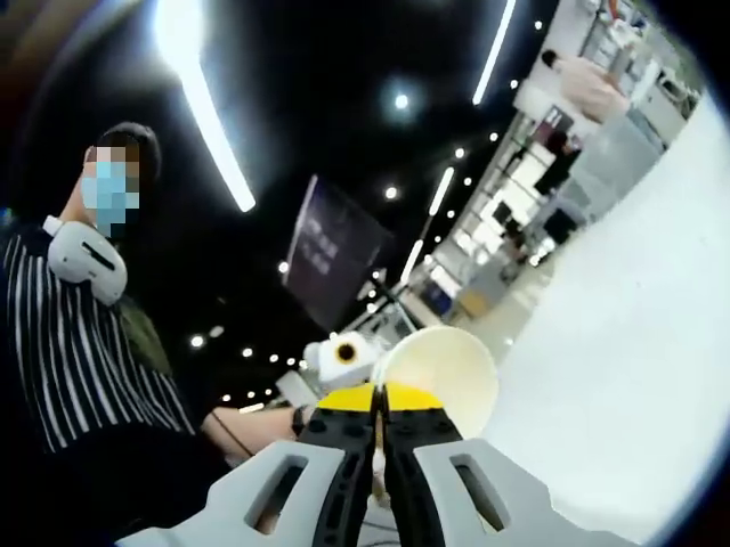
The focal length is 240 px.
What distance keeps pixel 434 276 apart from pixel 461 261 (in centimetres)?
75.0

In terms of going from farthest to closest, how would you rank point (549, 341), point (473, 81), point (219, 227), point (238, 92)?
point (473, 81) > point (219, 227) > point (238, 92) > point (549, 341)

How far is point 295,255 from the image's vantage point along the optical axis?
0.96 metres

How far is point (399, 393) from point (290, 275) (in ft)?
3.35

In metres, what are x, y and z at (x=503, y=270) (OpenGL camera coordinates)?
(2.613, 0.146, -4.572)

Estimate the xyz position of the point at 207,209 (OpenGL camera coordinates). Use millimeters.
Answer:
(-1568, 631, -1759)

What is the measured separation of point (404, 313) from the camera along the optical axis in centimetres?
72.3

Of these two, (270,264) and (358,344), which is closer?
(358,344)

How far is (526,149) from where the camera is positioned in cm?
394.0

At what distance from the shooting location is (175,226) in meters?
1.60

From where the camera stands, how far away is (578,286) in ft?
1.88

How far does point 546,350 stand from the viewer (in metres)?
0.50

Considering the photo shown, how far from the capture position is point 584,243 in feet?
2.46

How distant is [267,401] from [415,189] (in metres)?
6.28

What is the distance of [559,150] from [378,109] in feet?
7.06

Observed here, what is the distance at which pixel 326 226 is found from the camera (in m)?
0.79

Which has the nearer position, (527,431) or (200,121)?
(527,431)
